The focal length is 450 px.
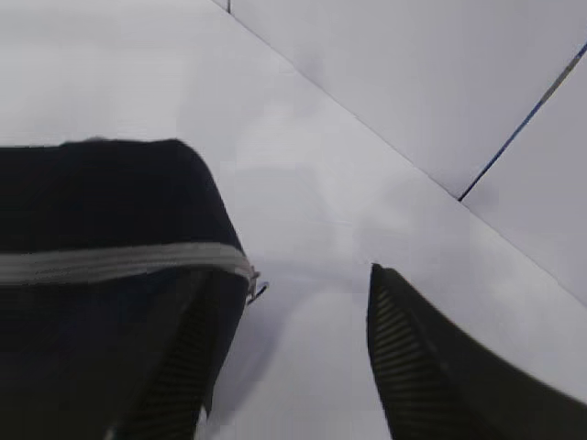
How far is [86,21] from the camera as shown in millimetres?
602

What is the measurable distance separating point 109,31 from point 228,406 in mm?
497

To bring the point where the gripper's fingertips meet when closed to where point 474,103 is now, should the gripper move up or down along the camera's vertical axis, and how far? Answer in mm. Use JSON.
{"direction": "up", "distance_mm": 122}

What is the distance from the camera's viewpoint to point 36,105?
19.61 inches

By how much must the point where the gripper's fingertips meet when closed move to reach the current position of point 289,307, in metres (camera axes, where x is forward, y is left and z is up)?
(0.286, 0.004, -0.069)

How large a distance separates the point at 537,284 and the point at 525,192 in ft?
0.326

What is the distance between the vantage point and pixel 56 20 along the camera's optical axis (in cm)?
59.4

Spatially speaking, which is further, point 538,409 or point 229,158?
point 229,158

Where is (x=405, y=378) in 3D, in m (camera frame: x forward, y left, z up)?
(0.091, -0.022, -0.035)

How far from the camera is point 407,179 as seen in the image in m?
0.529

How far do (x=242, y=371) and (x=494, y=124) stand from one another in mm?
322

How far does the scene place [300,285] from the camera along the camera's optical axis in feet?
1.384

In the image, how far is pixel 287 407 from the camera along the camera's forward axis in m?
0.356

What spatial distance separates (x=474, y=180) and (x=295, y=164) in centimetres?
19.4

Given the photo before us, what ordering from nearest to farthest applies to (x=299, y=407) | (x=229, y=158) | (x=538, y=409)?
(x=538, y=409)
(x=299, y=407)
(x=229, y=158)

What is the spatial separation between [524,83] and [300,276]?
0.262 meters

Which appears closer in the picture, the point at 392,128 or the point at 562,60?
the point at 562,60

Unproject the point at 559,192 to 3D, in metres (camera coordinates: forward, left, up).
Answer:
(0.418, -0.244, 0.010)

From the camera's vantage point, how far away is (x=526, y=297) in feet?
1.489

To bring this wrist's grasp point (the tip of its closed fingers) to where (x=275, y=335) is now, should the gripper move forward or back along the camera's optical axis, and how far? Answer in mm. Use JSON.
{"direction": "forward", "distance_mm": 268}

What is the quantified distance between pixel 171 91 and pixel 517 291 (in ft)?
1.465

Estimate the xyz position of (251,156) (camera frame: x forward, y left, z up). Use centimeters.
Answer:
(51.0, 5.0, 5.3)

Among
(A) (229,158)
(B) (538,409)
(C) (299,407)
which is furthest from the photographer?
(A) (229,158)

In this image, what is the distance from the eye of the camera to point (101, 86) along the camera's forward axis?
53.3 cm

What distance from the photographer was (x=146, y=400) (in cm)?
6.7

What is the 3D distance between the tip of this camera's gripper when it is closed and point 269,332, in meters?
0.283
